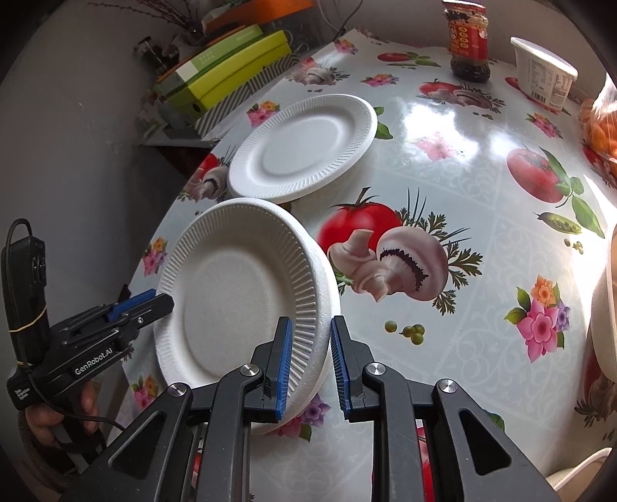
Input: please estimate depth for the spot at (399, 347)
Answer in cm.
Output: 12.9
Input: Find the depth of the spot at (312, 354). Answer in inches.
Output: 4.7
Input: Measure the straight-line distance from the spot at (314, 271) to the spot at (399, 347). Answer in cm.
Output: 6.9
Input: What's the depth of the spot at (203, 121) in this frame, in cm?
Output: 36.2
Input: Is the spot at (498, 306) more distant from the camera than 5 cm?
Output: Yes
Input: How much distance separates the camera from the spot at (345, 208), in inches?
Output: 7.3
